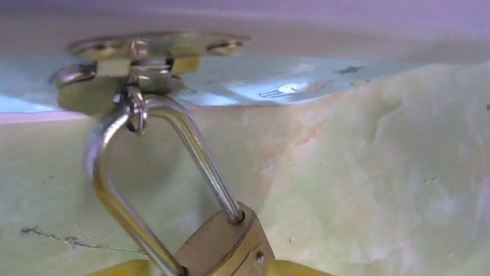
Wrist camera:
Q: Scanning sideways across the image, starting from which edge, left or right, would the silver shackle turn up sooner?
A: left B: right
A: A
Q: If the silver shackle were shoved to the left across the picture, would it head toward the edge or the middle?
A: the edge B: the middle
A: A
